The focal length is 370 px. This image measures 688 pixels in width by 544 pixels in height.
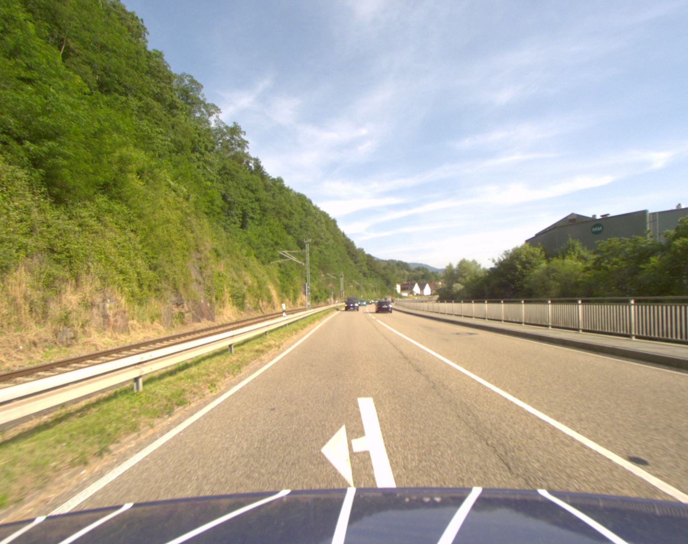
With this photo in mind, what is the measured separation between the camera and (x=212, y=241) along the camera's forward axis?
123 ft

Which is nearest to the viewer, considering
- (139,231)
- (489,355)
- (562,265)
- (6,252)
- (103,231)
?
(489,355)

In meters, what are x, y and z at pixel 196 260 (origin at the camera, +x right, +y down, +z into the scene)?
(-11.97, -0.84, 30.70)

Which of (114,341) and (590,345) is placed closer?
(590,345)

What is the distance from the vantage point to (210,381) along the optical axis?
23.1 feet

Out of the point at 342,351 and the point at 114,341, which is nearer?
the point at 342,351

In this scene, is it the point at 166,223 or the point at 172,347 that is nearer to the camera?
the point at 172,347

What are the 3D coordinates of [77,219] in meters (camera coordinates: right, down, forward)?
(-12.45, -2.38, 17.95)

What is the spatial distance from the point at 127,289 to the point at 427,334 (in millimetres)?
15145

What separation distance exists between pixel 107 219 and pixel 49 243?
599cm

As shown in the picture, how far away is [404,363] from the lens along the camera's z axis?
926 centimetres

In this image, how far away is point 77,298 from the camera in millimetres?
15680

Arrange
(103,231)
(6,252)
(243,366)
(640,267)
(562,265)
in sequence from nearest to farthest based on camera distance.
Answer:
(243,366) → (6,252) → (103,231) → (640,267) → (562,265)

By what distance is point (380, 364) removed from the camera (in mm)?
9263

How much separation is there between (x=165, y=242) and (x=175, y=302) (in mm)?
4016

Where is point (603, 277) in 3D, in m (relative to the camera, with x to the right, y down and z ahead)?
(30.69, 0.73, 43.35)

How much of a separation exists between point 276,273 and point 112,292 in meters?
44.7

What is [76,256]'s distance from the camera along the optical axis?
16.3m

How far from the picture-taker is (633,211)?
6173cm

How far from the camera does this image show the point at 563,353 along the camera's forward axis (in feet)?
32.9

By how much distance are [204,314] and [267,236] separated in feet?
130

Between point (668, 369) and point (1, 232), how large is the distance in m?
19.0

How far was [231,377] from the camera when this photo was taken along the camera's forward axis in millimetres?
7473
